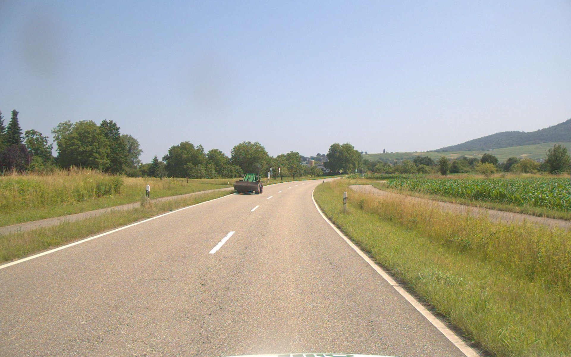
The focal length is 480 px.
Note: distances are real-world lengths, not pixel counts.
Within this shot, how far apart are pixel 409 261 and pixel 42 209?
1860cm

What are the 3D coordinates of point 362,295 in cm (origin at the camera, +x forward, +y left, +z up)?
(650, -97, -155)

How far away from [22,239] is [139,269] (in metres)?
3.72

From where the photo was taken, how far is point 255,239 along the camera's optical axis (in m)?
12.2

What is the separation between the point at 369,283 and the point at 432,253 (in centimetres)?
279

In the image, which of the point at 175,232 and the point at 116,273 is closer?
the point at 116,273

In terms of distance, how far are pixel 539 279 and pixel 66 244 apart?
9.09 meters

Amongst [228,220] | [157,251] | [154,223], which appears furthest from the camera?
[228,220]

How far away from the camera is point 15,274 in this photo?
7283mm

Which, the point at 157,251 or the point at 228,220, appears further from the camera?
the point at 228,220

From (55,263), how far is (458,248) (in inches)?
308

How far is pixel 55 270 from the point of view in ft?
25.1

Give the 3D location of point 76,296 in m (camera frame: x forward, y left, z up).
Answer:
(6.12, 2.72, -1.47)

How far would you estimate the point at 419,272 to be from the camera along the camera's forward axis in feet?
23.4

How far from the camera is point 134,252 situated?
966 centimetres

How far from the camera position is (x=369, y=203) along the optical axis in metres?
21.8

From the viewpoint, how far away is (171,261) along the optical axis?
8.72m

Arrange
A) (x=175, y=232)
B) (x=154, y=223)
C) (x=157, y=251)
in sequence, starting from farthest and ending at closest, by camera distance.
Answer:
1. (x=154, y=223)
2. (x=175, y=232)
3. (x=157, y=251)

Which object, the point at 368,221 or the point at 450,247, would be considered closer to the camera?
the point at 450,247

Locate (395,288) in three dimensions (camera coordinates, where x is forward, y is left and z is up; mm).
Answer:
(6999, -1543, -1561)

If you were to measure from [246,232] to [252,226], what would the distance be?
1.52 meters

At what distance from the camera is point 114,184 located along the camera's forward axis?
29.7 metres

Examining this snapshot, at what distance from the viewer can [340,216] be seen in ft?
55.3
